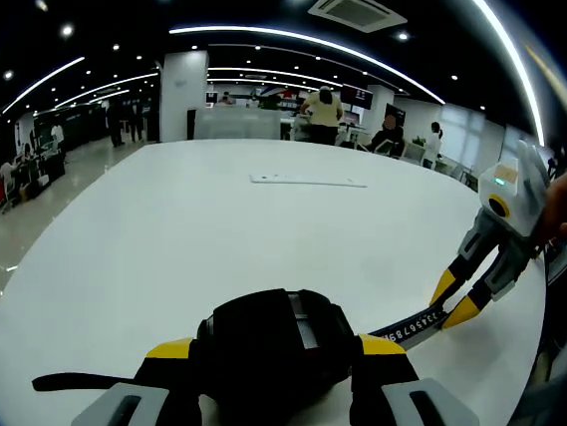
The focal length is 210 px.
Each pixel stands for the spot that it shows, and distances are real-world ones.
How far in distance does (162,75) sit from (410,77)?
20.537 ft

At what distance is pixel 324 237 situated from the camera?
11.07 inches

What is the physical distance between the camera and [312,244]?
26.4 centimetres

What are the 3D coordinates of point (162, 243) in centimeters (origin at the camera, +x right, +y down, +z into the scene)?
(-15.2, 3.5, 23.2)

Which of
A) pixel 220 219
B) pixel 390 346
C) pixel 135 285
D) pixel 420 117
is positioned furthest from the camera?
pixel 420 117

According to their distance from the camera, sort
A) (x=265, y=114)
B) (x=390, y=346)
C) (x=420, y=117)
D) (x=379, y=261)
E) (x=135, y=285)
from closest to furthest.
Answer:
(x=390, y=346) < (x=135, y=285) < (x=379, y=261) < (x=265, y=114) < (x=420, y=117)

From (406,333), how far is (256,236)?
20.4cm

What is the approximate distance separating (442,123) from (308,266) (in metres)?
7.012

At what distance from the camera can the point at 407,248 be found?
0.917ft

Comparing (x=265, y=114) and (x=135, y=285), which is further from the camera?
(x=265, y=114)

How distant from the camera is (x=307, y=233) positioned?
284 mm

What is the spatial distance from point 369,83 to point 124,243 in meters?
7.796

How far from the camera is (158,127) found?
14.190ft

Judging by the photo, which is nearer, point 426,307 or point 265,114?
point 426,307

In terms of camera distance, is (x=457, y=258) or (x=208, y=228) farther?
(x=208, y=228)

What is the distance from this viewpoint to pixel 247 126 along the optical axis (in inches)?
41.92

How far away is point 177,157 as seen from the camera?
584mm

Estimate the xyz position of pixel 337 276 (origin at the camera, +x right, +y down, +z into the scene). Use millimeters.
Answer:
(59, 69, 217)

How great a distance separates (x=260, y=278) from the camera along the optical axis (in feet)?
0.670

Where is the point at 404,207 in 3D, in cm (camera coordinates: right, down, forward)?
(27.6, -2.0, 42.8)

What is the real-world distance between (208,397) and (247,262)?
5.75 inches

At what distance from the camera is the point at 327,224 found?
31.1cm

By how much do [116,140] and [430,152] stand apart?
7.105 m
